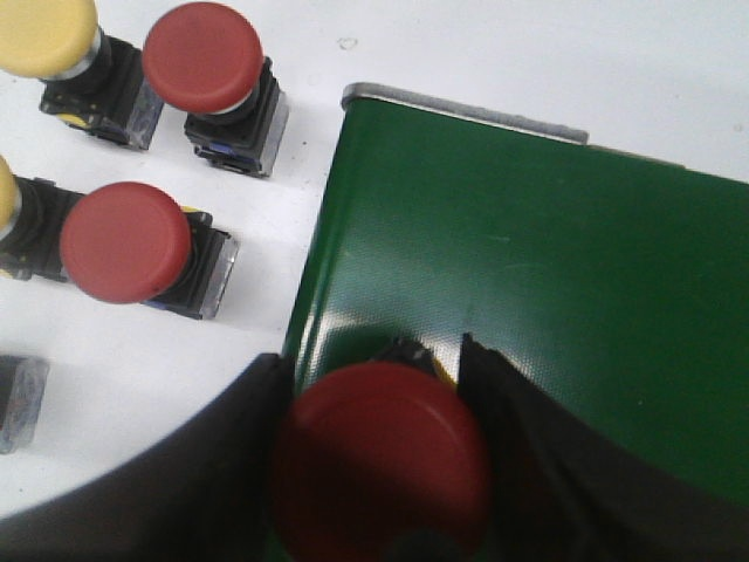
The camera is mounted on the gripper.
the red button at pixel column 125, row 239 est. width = 0.038 meters
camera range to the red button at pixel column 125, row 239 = 0.174 meters
